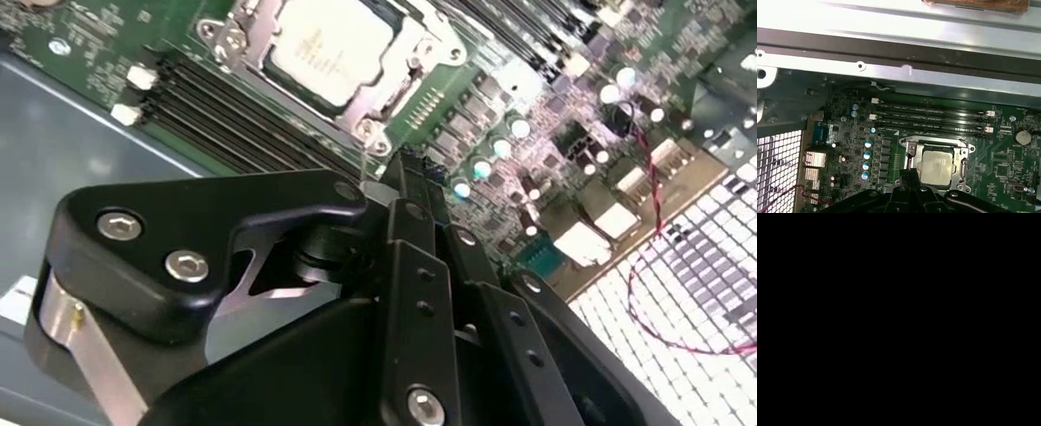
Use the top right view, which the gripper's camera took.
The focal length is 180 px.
From where the picture was taken, the spot at pixel 981,72 is about 8.7 cm away.
Measured from the camera, the coin battery seen at 1022,136 is 23.2 cm away.
From the look of it, the spot at pixel 999,70 is 8.7 cm from the camera.
With the spot at pixel 767,91 set to zero depth, the spot at pixel 866,121 sits at 13.3 cm.
The spot at pixel 981,72 and the coin battery seen at 1022,136 sit about 19.9 cm from each other.
Relative to the camera, the spot at pixel 988,154 sits at a depth of 23.7 cm.
